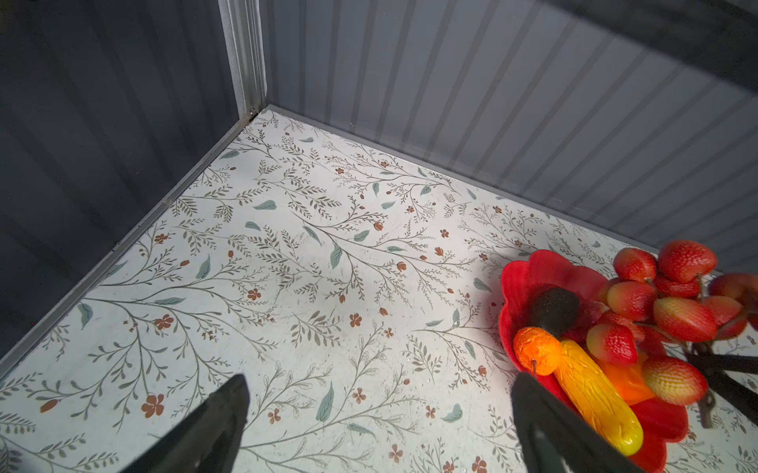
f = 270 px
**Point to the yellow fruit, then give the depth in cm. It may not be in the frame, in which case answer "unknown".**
(595, 397), 31 cm

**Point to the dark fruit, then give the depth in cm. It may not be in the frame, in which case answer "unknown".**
(553, 304), 36 cm

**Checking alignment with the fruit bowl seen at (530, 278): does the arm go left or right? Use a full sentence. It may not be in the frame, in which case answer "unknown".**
Aligning the TCP with the fruit bowl seen at (530, 278) requires a shift to the right.

